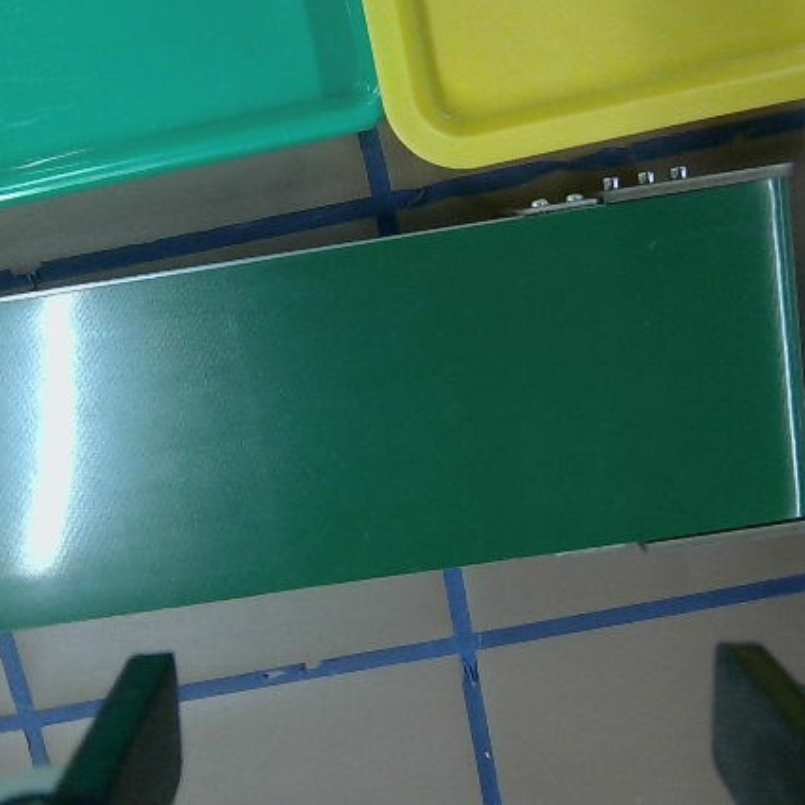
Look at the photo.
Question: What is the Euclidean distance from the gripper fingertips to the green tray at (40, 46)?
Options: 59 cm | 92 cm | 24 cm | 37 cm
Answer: 37 cm

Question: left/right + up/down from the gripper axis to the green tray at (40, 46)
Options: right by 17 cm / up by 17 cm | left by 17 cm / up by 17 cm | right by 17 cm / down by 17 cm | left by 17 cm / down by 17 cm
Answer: left by 17 cm / up by 17 cm

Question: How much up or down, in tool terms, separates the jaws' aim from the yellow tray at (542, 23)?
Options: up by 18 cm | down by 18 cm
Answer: up by 18 cm

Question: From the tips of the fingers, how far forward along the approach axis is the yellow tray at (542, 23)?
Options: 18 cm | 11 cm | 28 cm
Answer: 28 cm

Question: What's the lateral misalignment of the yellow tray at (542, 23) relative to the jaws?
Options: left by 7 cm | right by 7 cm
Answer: right by 7 cm

